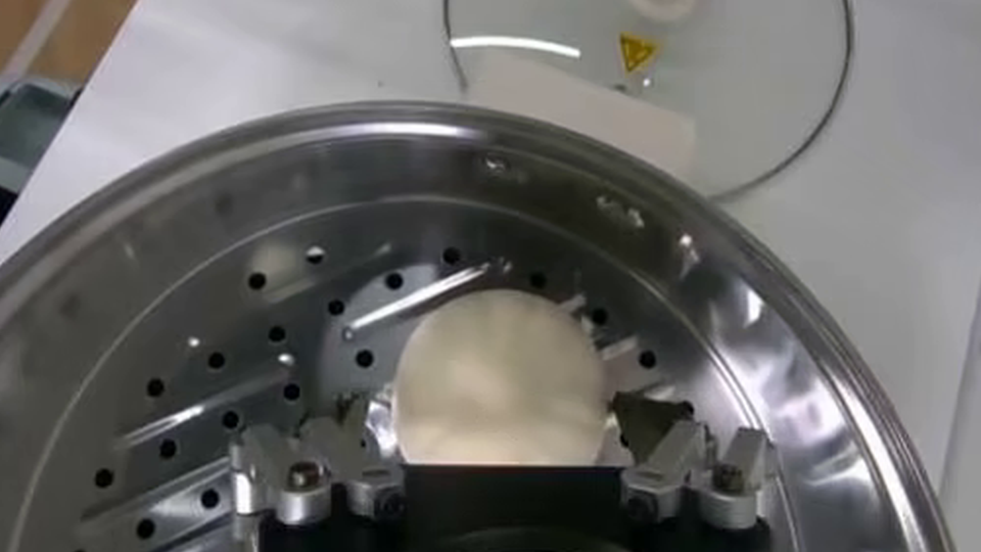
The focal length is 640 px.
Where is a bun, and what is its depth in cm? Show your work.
Location: (492, 386)
Edge pixels: (396, 377), (604, 377)
Apparent span = 604 - 396 = 208 px
Physical span ≈ 7.3 cm
Depth = focal length × physical span / apparent span = 640 × 7.3 / 208 = 22.5 cm
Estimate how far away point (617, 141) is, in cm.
21.1
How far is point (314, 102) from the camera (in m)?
0.432
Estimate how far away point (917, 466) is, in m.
0.164
